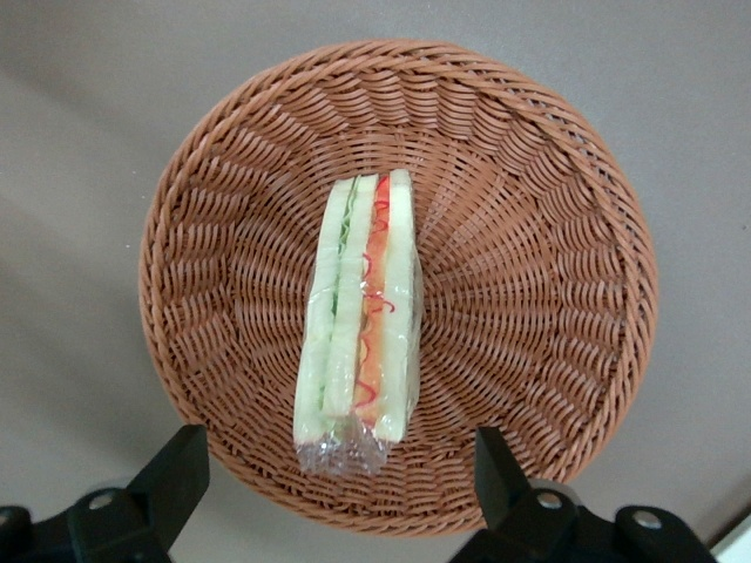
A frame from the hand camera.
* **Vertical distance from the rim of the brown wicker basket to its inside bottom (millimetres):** 46
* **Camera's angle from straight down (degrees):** 16
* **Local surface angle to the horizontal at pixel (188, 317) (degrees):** 60
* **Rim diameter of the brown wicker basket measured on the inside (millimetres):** 273
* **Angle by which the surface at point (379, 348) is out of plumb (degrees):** 49
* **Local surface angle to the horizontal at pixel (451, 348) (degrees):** 3
